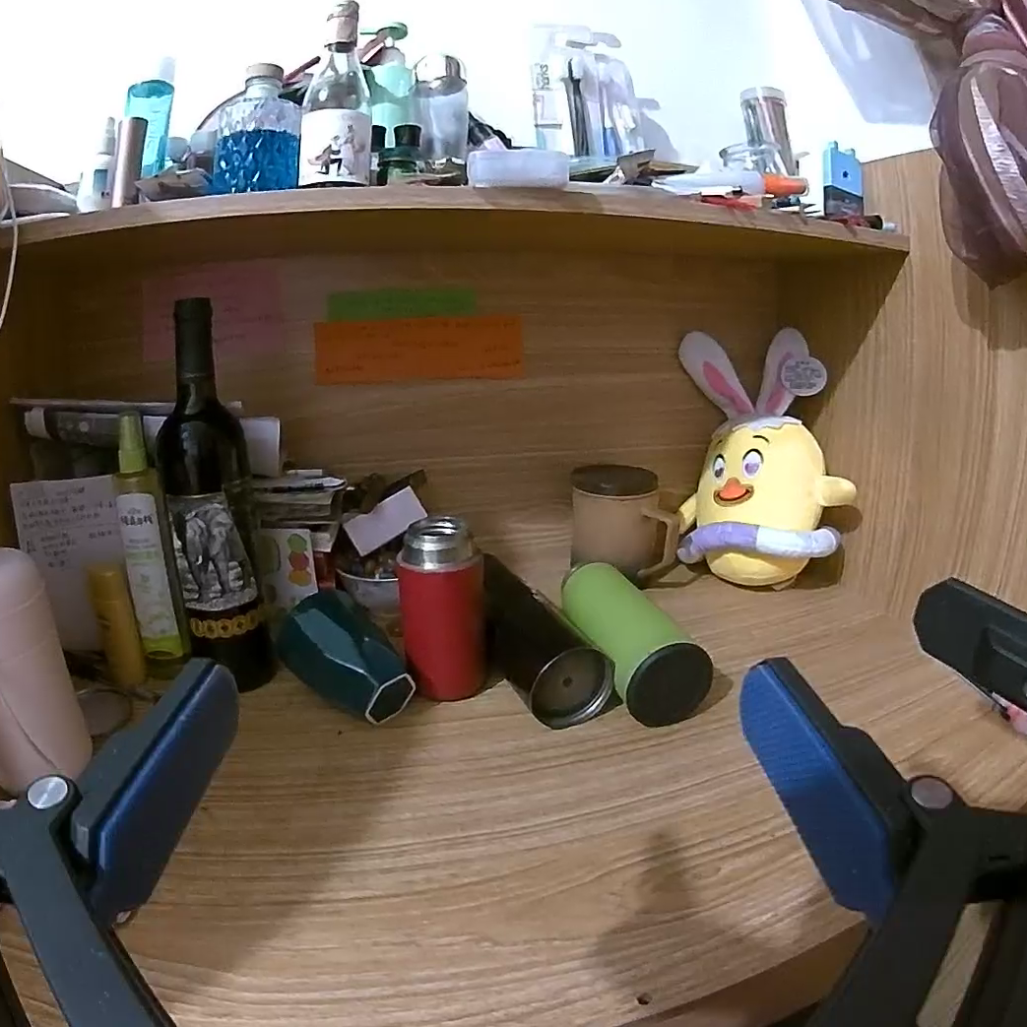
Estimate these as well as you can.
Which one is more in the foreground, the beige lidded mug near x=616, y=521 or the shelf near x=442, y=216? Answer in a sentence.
Comparing how far the beige lidded mug near x=616, y=521 and the shelf near x=442, y=216 are from the camera, the nearer is the shelf.
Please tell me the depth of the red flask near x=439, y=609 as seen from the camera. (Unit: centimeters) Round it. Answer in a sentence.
Measured from the camera, the red flask near x=439, y=609 is 40 centimeters away.
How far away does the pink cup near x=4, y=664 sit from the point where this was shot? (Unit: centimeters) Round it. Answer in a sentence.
The camera is separated from the pink cup near x=4, y=664 by 25 centimeters.
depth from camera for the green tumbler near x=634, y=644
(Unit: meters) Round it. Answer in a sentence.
In this image, the depth of the green tumbler near x=634, y=644 is roughly 0.39 meters.
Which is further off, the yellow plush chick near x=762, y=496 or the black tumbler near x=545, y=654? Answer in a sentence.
Measured from the camera, the farther of the yellow plush chick near x=762, y=496 and the black tumbler near x=545, y=654 is the yellow plush chick.
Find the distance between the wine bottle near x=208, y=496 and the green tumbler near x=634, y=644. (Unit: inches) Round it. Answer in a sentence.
The green tumbler near x=634, y=644 lies at a distance from the wine bottle near x=208, y=496 of about 12 inches.
